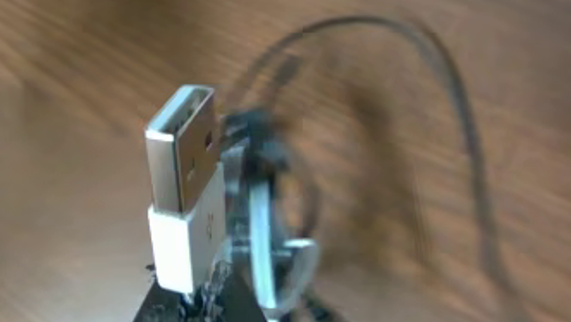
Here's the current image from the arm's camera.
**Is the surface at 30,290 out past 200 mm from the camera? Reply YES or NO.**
YES

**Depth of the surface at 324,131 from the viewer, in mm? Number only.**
398

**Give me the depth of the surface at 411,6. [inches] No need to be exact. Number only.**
16

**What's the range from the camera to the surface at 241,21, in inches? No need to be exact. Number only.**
17

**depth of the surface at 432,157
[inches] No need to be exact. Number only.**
15

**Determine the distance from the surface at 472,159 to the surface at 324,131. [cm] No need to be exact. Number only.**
9

